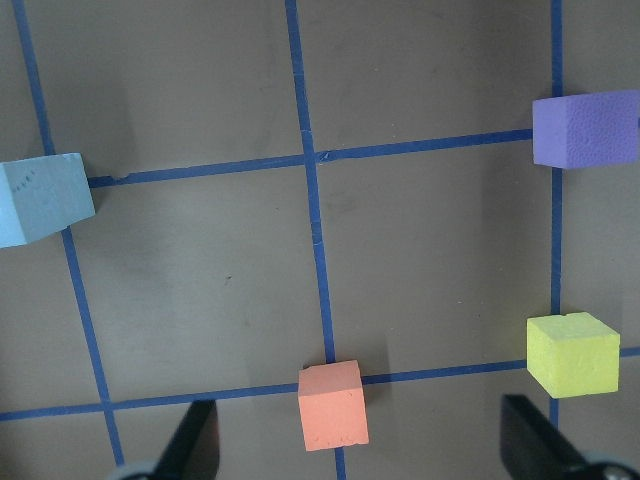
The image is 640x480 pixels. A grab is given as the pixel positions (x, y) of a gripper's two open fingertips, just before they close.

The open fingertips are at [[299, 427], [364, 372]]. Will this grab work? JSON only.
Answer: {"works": true}

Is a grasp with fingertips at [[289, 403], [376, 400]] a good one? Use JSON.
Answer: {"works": true}

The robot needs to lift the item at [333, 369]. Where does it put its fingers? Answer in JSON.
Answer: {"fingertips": [[292, 407], [373, 397]]}

